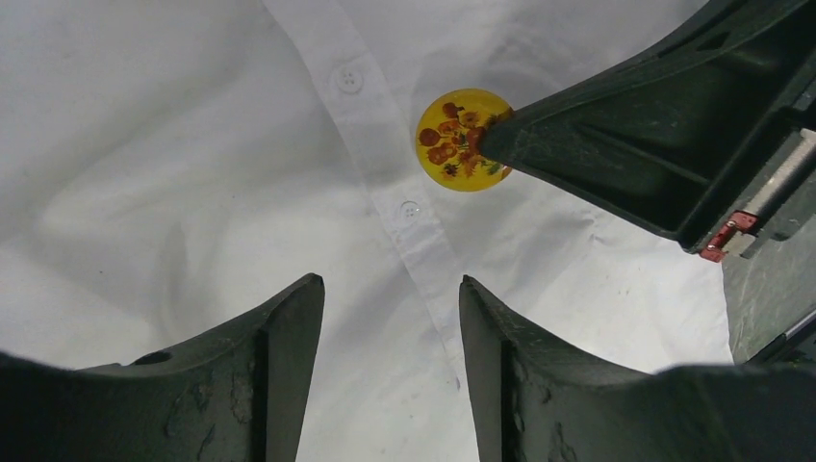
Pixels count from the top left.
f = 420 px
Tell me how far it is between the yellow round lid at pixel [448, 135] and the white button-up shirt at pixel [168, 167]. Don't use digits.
twelve centimetres
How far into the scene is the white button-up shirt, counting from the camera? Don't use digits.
seventeen centimetres
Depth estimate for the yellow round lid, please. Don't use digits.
seventeen centimetres
